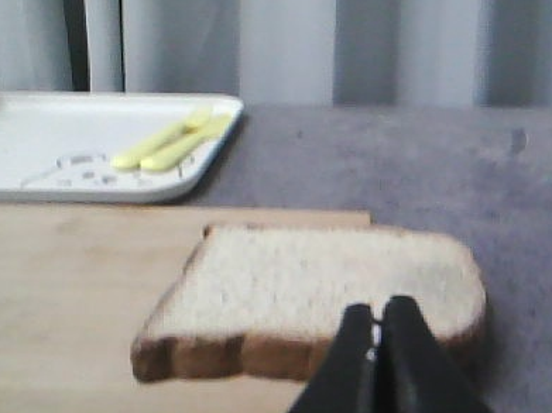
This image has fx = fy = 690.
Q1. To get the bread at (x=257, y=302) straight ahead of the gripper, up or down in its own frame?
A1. Down.

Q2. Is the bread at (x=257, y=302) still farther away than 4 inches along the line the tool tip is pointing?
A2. Yes.

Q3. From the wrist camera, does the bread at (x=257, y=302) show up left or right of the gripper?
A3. Left.

